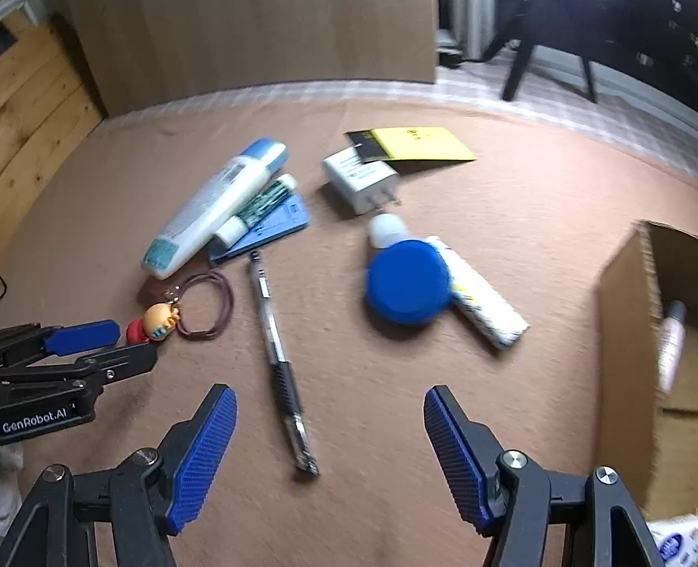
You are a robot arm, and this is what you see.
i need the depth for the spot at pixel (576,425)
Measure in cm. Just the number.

14.9

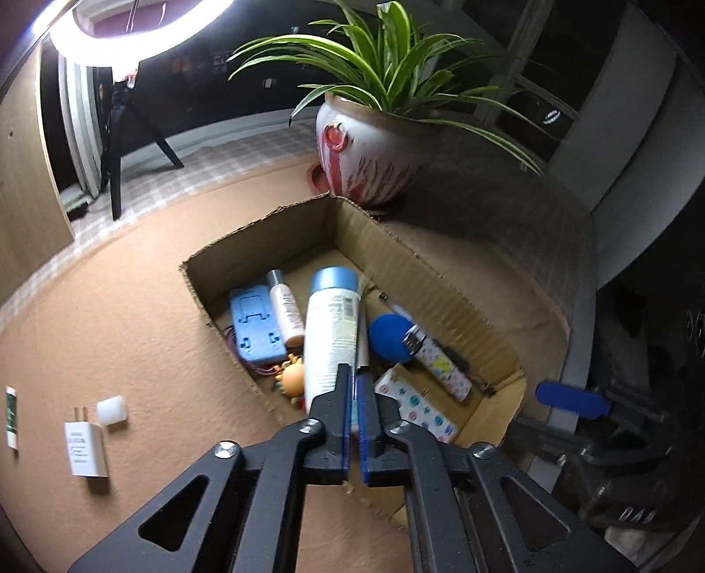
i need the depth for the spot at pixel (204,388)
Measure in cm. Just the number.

19.3

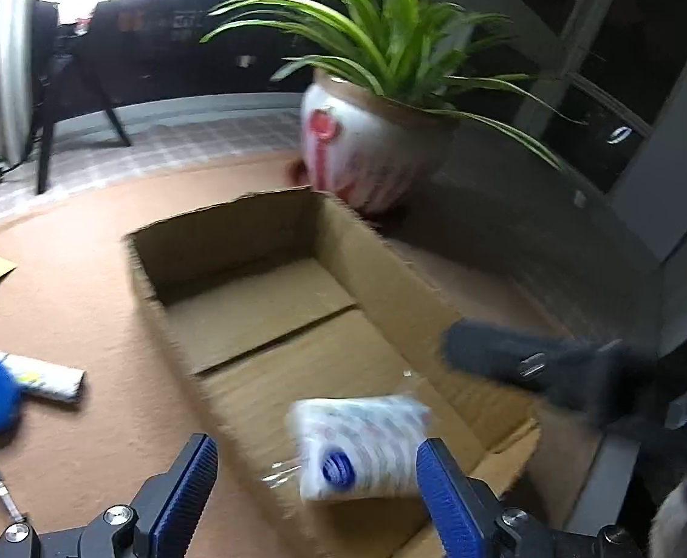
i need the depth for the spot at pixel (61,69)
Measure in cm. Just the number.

27.3

